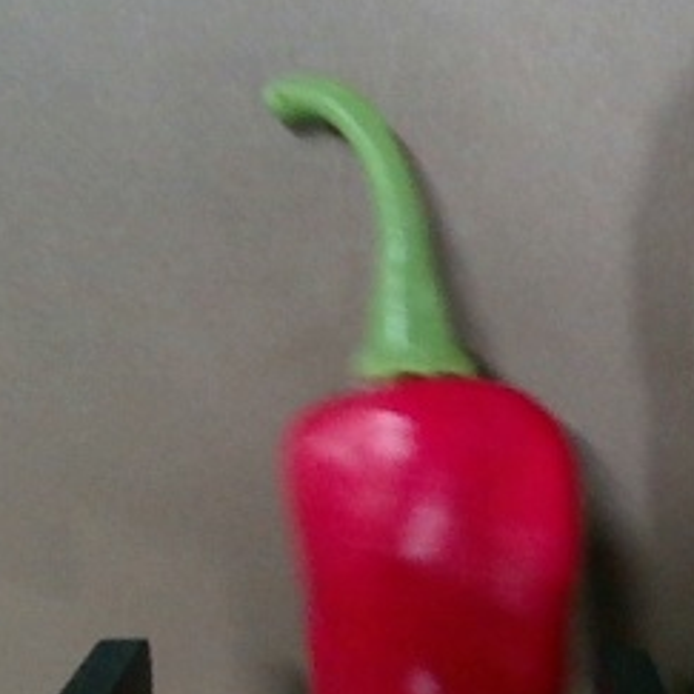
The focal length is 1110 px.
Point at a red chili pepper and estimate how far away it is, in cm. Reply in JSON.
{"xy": [424, 681], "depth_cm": 13.2}
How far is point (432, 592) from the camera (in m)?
0.13
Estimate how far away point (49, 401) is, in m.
0.18
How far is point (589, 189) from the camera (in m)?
0.16
